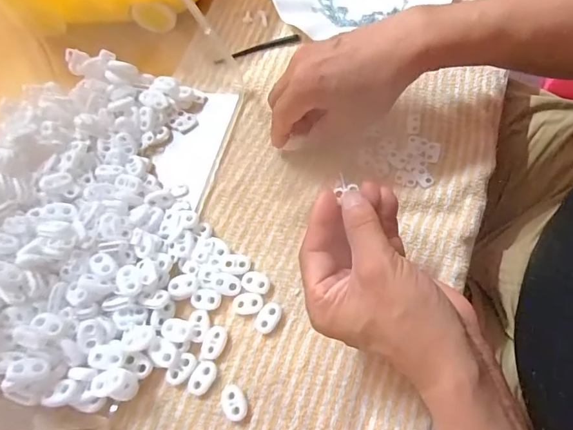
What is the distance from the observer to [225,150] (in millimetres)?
405

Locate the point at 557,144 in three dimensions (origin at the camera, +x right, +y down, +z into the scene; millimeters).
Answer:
(277, -72, 400)

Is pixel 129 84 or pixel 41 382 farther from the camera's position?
pixel 129 84

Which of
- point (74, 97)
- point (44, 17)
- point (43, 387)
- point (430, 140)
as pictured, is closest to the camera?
point (43, 387)

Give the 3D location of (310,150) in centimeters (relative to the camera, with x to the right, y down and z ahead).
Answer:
(2.3, -5.8, 38.5)

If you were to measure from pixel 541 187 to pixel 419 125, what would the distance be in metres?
0.153

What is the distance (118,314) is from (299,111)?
194 mm

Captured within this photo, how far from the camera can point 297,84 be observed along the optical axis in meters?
0.313

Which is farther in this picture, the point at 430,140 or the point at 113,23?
the point at 113,23

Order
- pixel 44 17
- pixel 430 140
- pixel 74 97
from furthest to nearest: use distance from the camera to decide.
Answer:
pixel 44 17
pixel 74 97
pixel 430 140

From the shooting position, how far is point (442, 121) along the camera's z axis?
37.6 cm

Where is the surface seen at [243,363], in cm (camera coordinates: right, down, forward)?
(-2.6, 10.5, 34.0)

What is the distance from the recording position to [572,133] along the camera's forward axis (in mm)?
398

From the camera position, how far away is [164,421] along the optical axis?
1.114ft

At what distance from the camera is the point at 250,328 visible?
1.143ft

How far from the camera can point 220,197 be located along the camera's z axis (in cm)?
39.0

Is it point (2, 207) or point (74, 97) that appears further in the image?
point (74, 97)

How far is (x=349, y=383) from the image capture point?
322 millimetres

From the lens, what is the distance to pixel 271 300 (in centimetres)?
34.9

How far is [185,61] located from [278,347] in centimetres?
27.6

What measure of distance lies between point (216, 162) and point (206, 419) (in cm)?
19.8

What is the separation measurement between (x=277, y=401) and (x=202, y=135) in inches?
13.46

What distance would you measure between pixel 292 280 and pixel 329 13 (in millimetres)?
275
